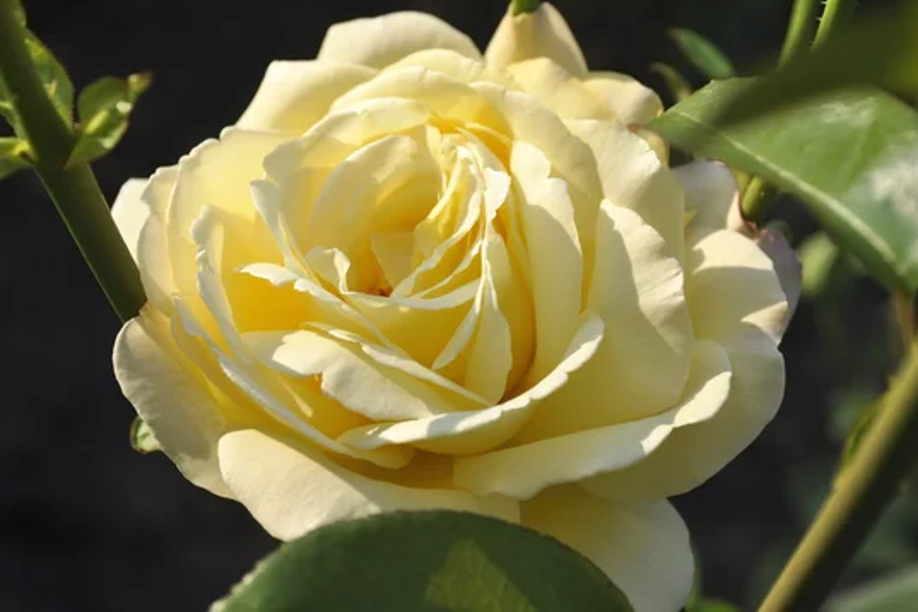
Need the pale cream petal near (323, 488)'s length. A rough figure will do.
4 cm
Estimate how far from the lens the green stem near (96, 236) is. A rough figure will do.
29 cm
If I'm looking through this camera, how far away is the pale cream petal near (323, 488)? A rough figure will do.
30 cm
Work out how far the small green leaflet near (835, 168) is from the camera's viewpoint. A rough figure will do.
28 cm
